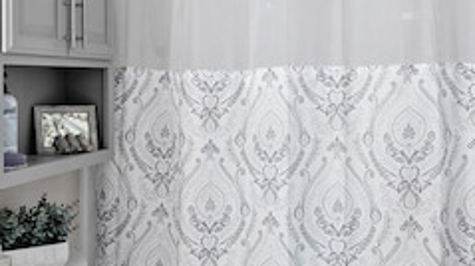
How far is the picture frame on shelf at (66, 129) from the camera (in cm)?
204.3
